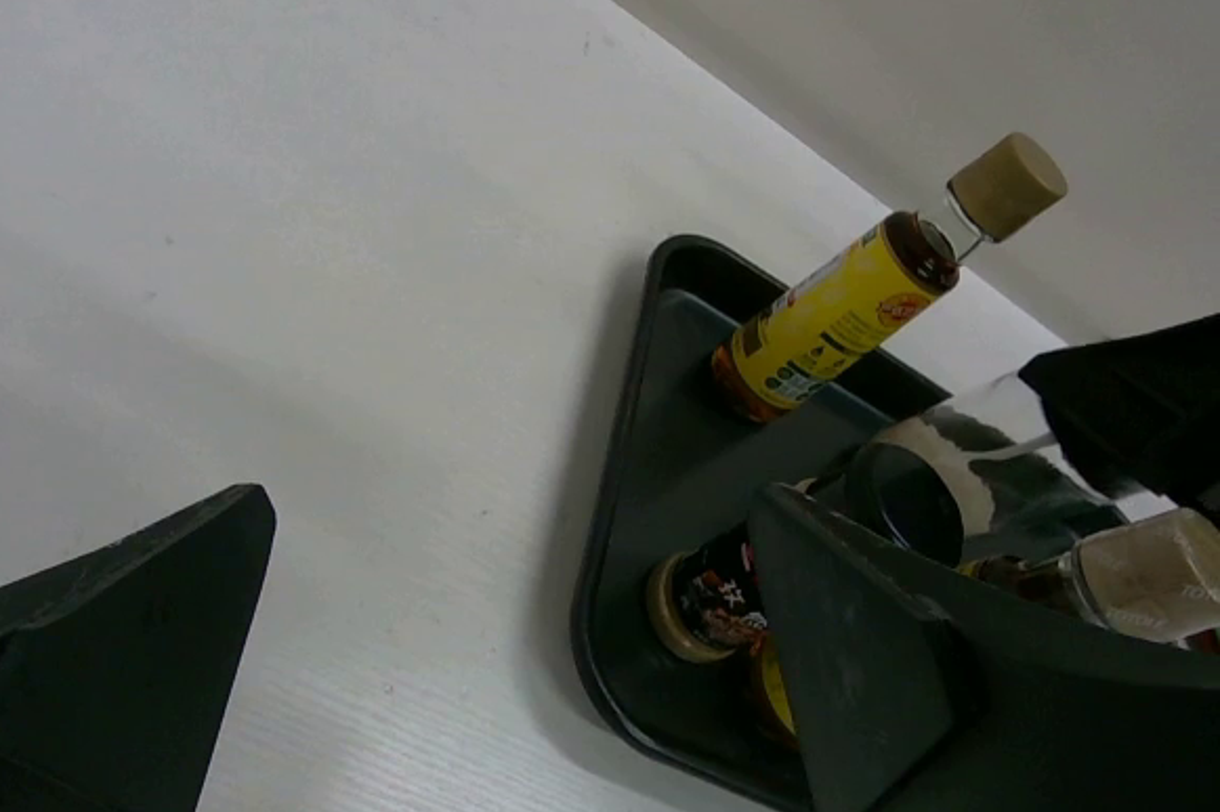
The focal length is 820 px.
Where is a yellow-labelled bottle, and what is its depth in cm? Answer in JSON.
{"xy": [838, 315], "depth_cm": 32.0}
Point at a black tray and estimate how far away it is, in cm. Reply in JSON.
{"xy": [685, 468], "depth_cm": 34.3}
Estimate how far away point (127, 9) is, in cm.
31.5
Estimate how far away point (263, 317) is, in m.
0.28
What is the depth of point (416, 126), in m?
0.36
